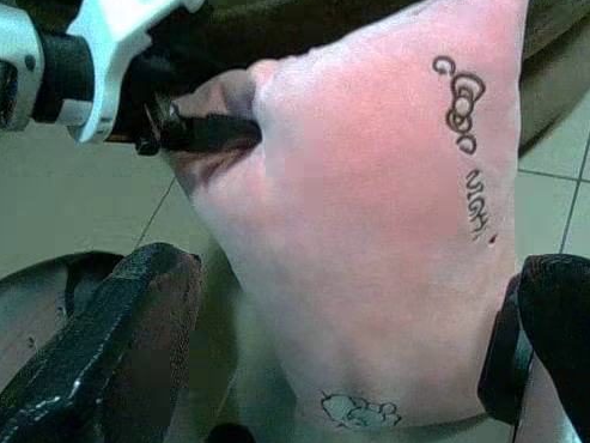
How far away from the viewer does the surface at (x=494, y=161) sit? A rough figure will do.
~29 cm
Estimate how far from the lens the surface at (x=321, y=290) is. A rough figure will do.
~31 cm
For this image, determine the depth of the surface at (x=512, y=29). A rough figure will do.
~27 cm
